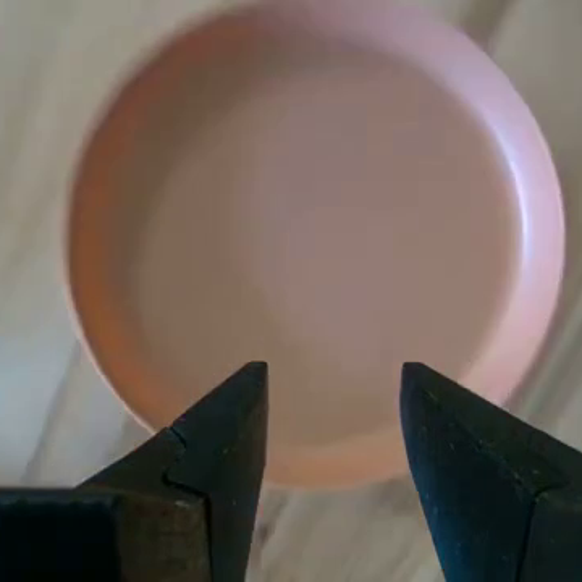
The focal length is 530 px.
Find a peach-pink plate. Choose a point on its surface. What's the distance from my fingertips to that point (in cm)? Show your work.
Where the fingertips would meet: at (341, 387), depth ~ 11.0 cm
Peach-pink plate: at (316, 225), depth ~ 21.5 cm
Forward = object depth - fingertip depth = 21.5 - 11.0 = 10.5 cm
Right of the fingertips ~ -0.1 cm
Down from the fingertips ~ -4.8 cm
Total distance = sqrt(forward**2 + right**2 + down**2) = sqrt(10.5**2 + (-0.1)**2 + (-4.8)**2) = 11.5 cm
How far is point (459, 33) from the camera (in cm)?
20.1
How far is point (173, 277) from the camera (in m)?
0.218
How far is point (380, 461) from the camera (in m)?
0.231
